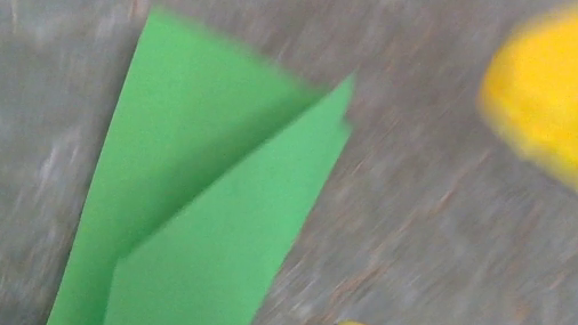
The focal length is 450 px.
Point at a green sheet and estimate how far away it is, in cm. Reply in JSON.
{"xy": [222, 148], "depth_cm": 14.1}
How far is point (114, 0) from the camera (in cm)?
13.0
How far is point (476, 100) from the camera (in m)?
0.23
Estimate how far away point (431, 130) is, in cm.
20.7
